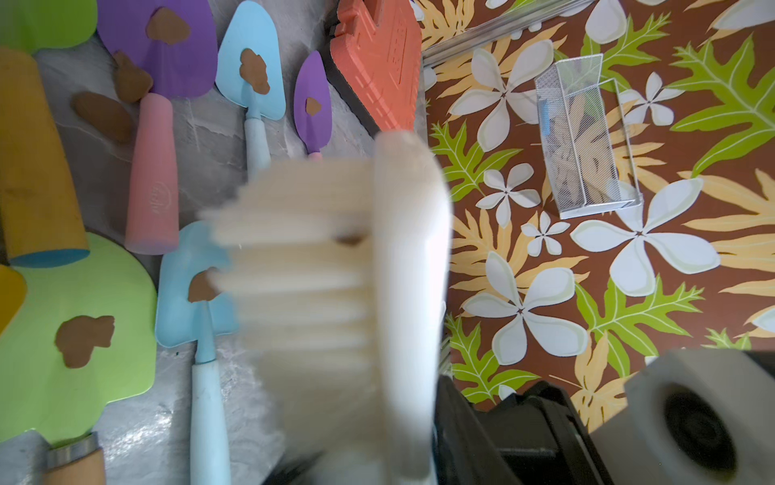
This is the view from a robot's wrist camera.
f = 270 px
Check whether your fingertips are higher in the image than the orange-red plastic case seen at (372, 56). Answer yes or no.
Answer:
No.
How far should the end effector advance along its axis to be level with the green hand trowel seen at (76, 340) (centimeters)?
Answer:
It's 5.1 centimeters.
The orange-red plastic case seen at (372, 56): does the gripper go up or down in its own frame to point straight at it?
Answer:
You'd move up.
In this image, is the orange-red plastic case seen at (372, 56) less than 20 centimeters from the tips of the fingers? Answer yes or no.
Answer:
No
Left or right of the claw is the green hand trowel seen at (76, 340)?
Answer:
left
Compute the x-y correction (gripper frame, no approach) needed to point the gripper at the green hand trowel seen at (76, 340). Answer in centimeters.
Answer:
Move the gripper 17.6 centimeters left and 2.9 centimeters down.
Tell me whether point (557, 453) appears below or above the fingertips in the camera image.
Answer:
In the camera image, point (557, 453) is below the fingertips.
